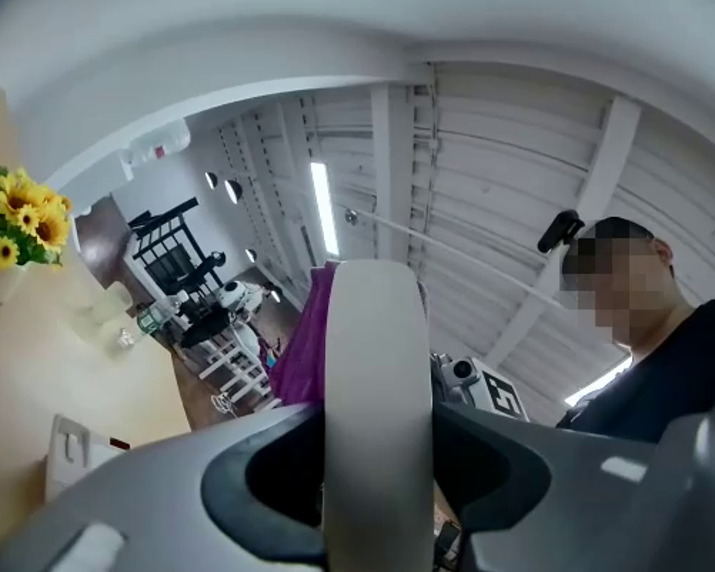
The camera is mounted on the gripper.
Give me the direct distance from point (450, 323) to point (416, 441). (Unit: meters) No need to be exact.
3.0
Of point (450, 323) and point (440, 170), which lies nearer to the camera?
point (440, 170)
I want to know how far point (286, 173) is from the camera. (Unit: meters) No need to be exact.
3.9
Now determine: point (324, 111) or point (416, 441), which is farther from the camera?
point (324, 111)
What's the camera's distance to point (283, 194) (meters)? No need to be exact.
4.4
